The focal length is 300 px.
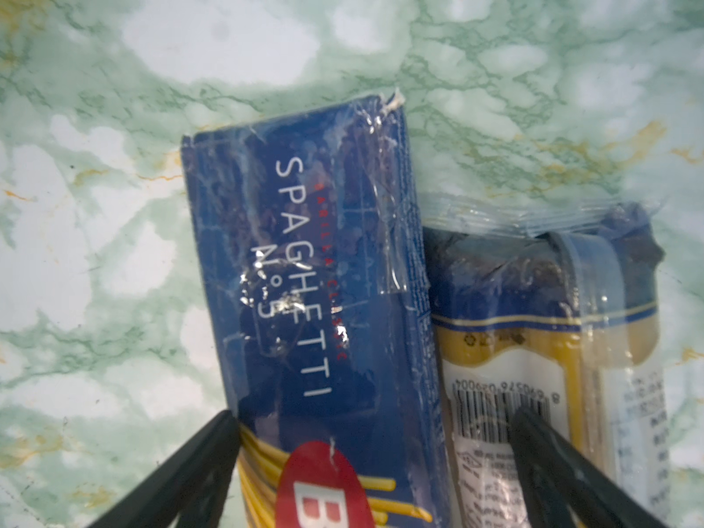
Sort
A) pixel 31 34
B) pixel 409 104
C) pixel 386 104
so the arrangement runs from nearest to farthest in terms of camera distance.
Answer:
pixel 386 104 → pixel 409 104 → pixel 31 34

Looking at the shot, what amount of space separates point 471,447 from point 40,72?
0.231 m

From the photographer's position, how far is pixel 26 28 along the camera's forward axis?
140 millimetres

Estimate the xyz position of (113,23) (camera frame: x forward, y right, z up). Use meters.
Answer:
(0.133, -0.103, 0.097)

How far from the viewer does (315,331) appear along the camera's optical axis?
9.2 centimetres

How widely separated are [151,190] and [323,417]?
0.389 ft

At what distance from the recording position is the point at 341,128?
9.1 centimetres

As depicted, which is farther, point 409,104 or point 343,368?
point 409,104

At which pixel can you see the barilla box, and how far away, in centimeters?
(317,274), 9.2 centimeters

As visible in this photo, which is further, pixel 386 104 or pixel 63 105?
pixel 63 105

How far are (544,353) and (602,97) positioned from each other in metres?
0.094

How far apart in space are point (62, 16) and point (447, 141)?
0.176 meters

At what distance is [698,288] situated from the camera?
10.4cm

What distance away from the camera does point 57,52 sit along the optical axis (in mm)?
139

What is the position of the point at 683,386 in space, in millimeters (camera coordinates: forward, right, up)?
(107, 130, -45)

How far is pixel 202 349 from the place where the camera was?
14.0 centimetres

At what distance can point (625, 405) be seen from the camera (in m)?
0.083

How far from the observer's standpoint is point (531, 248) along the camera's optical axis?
0.088 meters
